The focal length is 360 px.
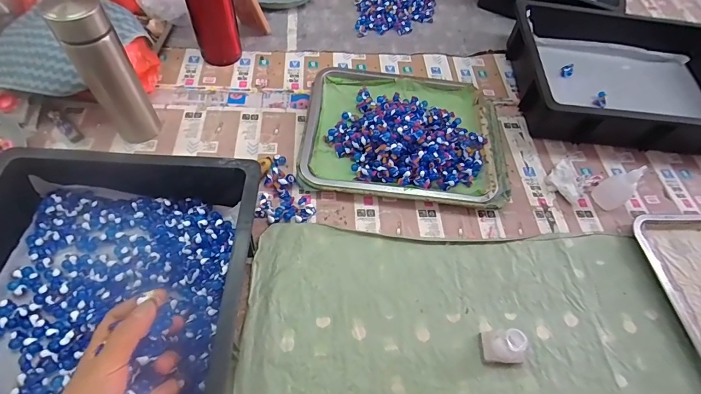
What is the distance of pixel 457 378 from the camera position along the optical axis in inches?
17.17

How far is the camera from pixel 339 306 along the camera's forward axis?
470mm

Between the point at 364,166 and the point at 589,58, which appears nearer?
the point at 364,166

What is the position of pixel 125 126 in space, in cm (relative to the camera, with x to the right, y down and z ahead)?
(-34.3, -10.7, 55.0)

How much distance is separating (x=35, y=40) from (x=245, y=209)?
0.430 meters

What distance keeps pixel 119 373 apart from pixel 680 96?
3.456 feet

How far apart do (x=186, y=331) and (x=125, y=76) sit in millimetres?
355

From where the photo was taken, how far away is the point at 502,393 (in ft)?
1.412

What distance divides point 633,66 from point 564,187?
38.4 centimetres

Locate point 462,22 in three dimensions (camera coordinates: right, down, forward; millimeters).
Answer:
(255, -397, 822)

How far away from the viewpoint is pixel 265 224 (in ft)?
1.714

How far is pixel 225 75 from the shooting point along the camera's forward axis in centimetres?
67.7

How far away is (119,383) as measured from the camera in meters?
0.299

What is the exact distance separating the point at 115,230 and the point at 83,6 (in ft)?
0.904

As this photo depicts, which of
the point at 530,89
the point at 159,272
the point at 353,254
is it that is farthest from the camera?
the point at 530,89

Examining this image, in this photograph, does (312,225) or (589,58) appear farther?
(589,58)

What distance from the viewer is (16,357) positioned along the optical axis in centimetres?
39.6

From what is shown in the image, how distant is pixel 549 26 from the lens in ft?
2.282

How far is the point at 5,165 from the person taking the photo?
42.7 cm

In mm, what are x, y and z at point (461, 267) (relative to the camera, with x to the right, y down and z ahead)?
(157, 99, 511)

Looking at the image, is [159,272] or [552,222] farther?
[552,222]

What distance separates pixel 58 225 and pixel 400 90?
568mm

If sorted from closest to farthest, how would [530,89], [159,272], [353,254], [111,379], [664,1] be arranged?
[111,379] < [159,272] < [353,254] < [530,89] < [664,1]
